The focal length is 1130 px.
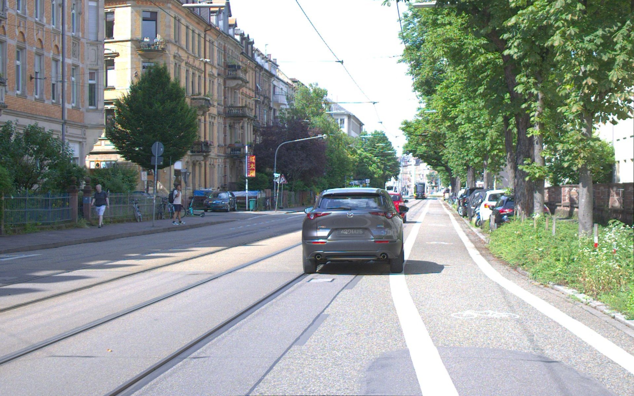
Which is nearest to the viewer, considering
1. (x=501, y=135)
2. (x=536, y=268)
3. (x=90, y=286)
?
(x=90, y=286)

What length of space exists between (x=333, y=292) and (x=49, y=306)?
4141mm

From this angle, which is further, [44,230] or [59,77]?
[59,77]

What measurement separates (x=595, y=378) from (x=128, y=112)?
61024 millimetres

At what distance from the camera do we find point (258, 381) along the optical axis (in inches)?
352

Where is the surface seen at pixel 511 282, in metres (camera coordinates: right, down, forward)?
(3.22, 1.45, 18.56)

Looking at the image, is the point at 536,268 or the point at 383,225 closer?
the point at 383,225

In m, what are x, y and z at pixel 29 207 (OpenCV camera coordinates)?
(-9.96, 0.46, 39.55)

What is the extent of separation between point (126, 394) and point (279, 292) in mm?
8362

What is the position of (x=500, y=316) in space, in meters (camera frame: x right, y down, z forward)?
(2.21, 1.46, 13.48)

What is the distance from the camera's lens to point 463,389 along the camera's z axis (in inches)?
334

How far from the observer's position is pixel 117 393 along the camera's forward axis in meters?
8.48

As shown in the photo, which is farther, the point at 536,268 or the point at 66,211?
the point at 66,211

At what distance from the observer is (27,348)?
35.6ft

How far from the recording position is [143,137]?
6664cm

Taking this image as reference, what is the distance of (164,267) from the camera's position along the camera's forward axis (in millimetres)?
21891

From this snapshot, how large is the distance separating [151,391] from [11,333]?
13.2ft

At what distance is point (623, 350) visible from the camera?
10775mm

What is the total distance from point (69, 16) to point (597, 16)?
43581 millimetres

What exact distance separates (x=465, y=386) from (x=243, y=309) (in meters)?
6.24

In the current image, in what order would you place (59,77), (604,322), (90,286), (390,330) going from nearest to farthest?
(390,330) < (604,322) < (90,286) < (59,77)

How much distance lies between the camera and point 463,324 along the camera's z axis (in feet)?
41.9

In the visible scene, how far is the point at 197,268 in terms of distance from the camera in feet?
71.8
